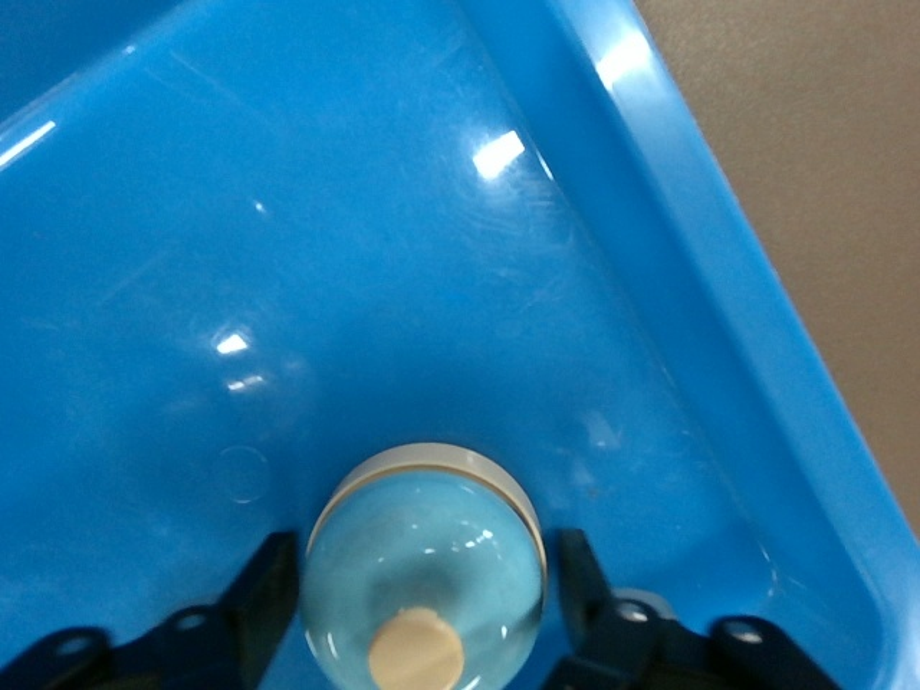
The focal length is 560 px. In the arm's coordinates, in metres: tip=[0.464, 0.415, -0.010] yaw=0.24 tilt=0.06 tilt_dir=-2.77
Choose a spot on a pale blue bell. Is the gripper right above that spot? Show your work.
Pale blue bell: pixel (423, 575)
Spot straight below the gripper: (426, 549)
Error right in the picture ≈ 0.005 m
Error up in the picture ≈ 0.014 m (measured in the arm's xy plane; from this camera angle, the point appears below the landing spot)
Picture right, in the arm's axes = (cos(yaw), sin(yaw)) = (cos(0.24), sin(0.24)) = (0.971, 0.238)
Picture up, in the arm's axes = (-sin(yaw), cos(yaw)) = (-0.238, 0.971)
Move = error right × picture right + error up × picture up = 0.005 × (0.971, 0.238) + 0.014 × (-0.238, 0.971) = (0.002, 0.015) m
Target = tip + move = (0.464, 0.415) + (0.002, 0.015) = (0.466, 0.430) m
Length of the move = √(0.002² + 0.015²) = 0.015 m
Lined up (within 0.02 m)? 0.015 < 0.02, so yes
